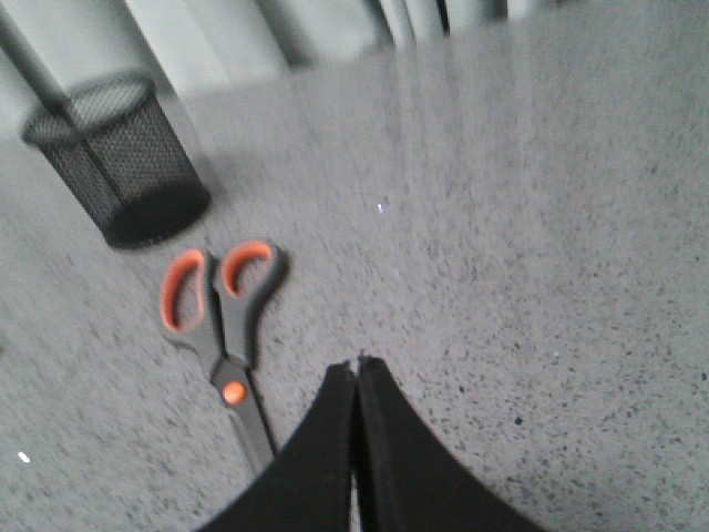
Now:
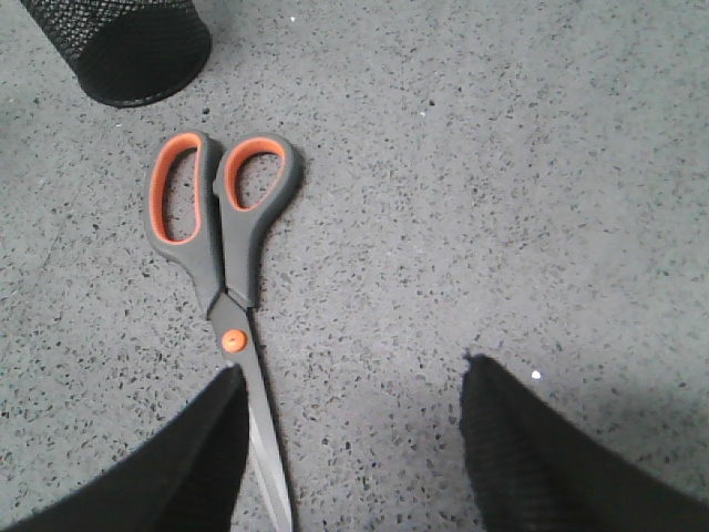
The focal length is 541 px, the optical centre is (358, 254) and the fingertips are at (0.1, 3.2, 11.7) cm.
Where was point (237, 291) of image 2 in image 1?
[235, 354]
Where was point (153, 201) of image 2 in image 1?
[164, 304]
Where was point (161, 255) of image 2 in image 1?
[171, 344]
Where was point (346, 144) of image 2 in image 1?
[320, 238]
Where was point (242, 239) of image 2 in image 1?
[238, 317]
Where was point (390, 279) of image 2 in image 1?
[367, 324]
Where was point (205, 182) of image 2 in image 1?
[206, 283]
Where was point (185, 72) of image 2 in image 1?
[189, 216]
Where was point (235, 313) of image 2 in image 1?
[235, 371]
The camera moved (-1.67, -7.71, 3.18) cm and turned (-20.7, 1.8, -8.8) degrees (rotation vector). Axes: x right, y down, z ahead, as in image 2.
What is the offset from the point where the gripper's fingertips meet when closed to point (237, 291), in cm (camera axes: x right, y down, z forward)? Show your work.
In image 1: (235, 354)
Lens distortion: small
Corrected for the turn = (235, 354) rotated by (20.7, -1.8, 8.8) degrees = (217, 135)
Disparity in y = 135 − 291 = -156 px
Pixels from centre = 135 − 254 = -119 px
Depth = (focal length × move down − pixels from centre × move ahead) / disparity = (541 × (-7.71) − (-119) × 3.18) / (-156) = (-4171.11 − (-378.42)) / (-156) = -3792.69 / (-156) = 24.3 cm
Right of the camera = (x − centre x) × depth / focal length = (237 − 358) × 24.3 / 541 = -5.4 cm
Down from the camera = (y − centre y) × depth / focal length = (291 − 254) × 24.3 / 541 = 1.7 cm
From the fingertips = (right, down, depth) − fingertips = (-5.4, 1.7, 24.3) − (0.1, 3.2, 11.7) = (-5.5, -1.5, 12.6) cm
Is that point where the fingertips would close? no
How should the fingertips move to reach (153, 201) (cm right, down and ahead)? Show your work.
In image 1: (164, 304)
Lens distortion: small
Corrected for the turn = (164, 304) rotated by (20.7, -1.8, 8.8) degrees = (146, 71)
Disparity in y = 71 − 201 = -130 px
Pixels from centre = 71 − 254 = -183 px
Depth = (focal length × move down − pixels from centre × move ahead) / disparity = (541 × (-7.71) − (-183) × 3.18) / (-130) = (-4171.11 − (-581.94)) / (-130) = -3589.17 / (-130) = 27.6 cm
Right of the camera = (x − centre x) × depth / focal length = (153 − 358) × 27.6 / 541 = -10.5 cm
Down from the camera = (y − centre y) × depth / focal length = (201 − 254) × 27.6 / 541 = -2.7 cm
From the fingertips = (right, down, depth) − fingertips = (-10.5, -2.7, 27.6) − (0.1, 3.2, 11.7) = (-10.6, -5.9, 15.9) cm
Is that point where the fingertips would close? no
